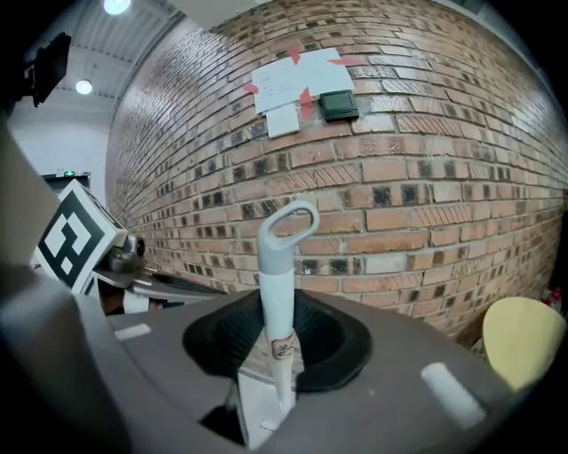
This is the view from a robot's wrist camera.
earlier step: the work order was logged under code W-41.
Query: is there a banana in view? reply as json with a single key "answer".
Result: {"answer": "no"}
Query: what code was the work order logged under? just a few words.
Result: code W-41
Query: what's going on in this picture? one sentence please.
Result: a fisheye view from a gripper shows a white and grey object with a loop at the top between black gripper fingers, in front of a brick wall with papers taped to it.
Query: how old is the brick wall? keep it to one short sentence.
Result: i can't tell how old the wall is from a photo.
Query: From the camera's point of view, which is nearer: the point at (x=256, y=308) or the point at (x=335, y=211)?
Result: The point at (x=256, y=308)
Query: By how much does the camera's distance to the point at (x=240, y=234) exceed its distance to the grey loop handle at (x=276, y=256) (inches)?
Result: 14.0 inches
